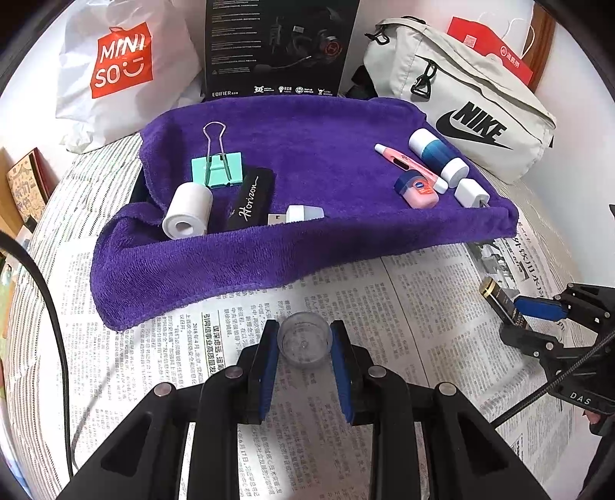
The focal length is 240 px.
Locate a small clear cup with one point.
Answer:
[305,340]

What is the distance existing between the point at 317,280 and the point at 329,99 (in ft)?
0.77

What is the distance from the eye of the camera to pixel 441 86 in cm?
22.0

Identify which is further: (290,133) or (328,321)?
(290,133)

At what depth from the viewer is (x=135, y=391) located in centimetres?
9.5

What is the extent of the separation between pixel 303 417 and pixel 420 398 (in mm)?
63

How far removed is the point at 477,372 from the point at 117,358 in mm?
237

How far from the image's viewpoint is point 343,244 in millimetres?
136

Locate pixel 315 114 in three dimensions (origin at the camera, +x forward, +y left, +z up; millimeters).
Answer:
(243, -14, 185)

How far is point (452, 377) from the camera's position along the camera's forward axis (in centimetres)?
11.9

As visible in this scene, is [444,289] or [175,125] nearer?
[444,289]

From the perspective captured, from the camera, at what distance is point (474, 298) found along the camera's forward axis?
15.5 centimetres

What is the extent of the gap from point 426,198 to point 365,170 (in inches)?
2.59

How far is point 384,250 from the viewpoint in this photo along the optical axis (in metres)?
0.15

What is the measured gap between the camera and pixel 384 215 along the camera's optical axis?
0.13m

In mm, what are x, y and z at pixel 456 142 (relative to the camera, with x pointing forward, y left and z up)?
(276, -241, 196)

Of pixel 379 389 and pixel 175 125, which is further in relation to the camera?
pixel 175 125

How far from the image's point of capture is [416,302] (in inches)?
5.79

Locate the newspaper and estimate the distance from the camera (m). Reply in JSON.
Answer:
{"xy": [173, 365], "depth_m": 0.109}
